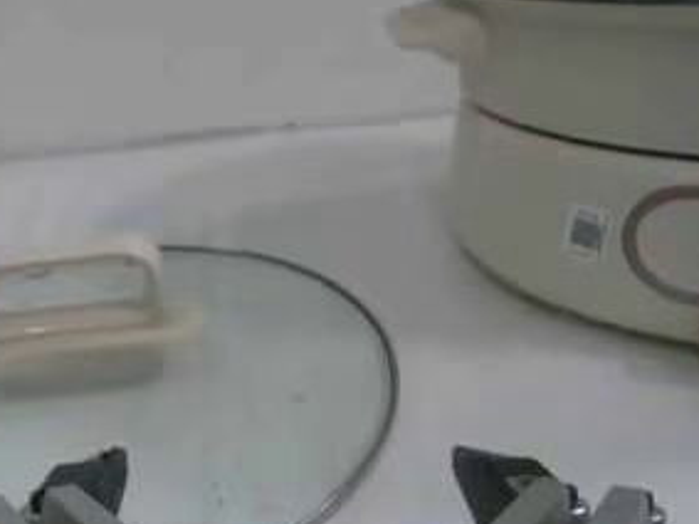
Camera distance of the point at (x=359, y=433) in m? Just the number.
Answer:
0.327
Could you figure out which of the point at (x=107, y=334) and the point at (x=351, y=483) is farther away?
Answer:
point at (x=107, y=334)
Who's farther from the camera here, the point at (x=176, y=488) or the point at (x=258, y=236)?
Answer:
point at (x=258, y=236)
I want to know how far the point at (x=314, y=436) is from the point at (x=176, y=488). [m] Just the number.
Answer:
0.060
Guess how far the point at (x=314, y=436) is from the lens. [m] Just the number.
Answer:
0.327
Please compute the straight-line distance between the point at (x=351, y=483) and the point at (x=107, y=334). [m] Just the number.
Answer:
0.126
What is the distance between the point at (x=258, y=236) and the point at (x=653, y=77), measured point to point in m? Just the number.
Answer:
0.257
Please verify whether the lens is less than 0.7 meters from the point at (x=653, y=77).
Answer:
yes
